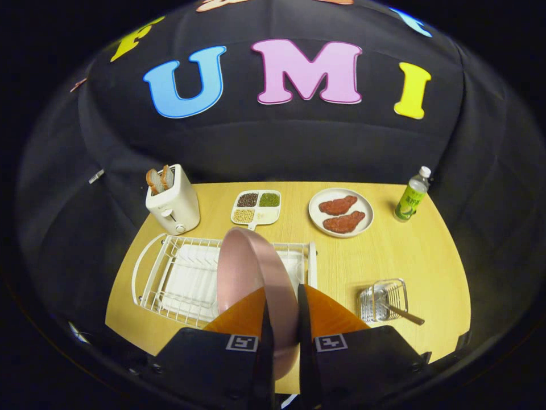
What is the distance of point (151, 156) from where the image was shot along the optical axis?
685mm

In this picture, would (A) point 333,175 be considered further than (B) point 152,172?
Yes

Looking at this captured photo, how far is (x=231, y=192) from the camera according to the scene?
693 millimetres

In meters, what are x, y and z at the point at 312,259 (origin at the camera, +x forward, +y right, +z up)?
(0.327, 0.072, -0.116)

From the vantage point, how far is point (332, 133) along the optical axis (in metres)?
0.604

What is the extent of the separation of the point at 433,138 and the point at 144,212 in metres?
1.480

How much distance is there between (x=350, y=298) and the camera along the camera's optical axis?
350 mm

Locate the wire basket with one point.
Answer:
(381, 299)

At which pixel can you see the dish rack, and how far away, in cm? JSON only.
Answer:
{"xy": [165, 273], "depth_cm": 43.3}

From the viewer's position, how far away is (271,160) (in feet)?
2.312

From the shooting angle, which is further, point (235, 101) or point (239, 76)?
point (235, 101)

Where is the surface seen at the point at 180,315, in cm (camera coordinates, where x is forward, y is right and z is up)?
(34.4, -24.2, -30.8)

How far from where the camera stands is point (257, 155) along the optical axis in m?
0.689

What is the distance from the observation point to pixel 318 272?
41.7 centimetres

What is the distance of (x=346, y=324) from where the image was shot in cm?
7.4

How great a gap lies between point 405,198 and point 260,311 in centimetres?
54.0

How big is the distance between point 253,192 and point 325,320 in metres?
0.594

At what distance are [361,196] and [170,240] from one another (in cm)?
60.7

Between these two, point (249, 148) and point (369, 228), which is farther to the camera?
point (249, 148)
